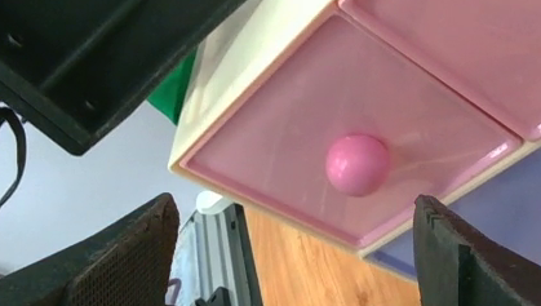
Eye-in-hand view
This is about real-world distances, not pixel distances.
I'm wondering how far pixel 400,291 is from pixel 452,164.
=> roughly 0.266 meters
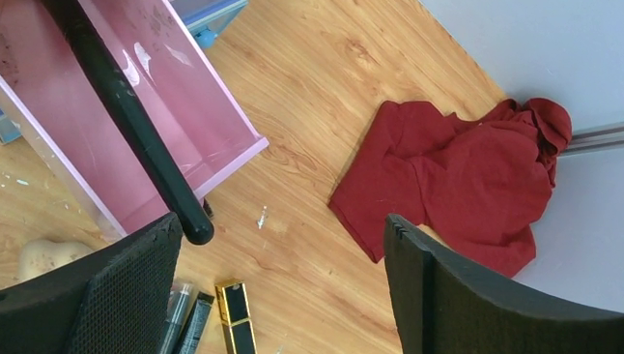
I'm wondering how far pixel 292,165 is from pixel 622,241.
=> roughly 0.498 meters
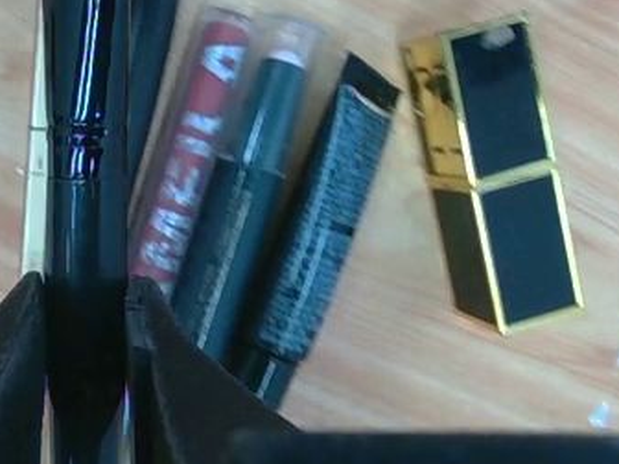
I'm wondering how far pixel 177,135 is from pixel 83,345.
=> roughly 0.074 meters
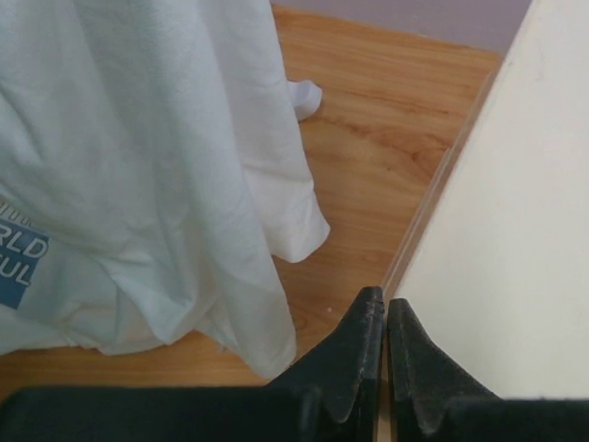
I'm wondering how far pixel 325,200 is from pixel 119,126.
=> roughly 0.285 meters
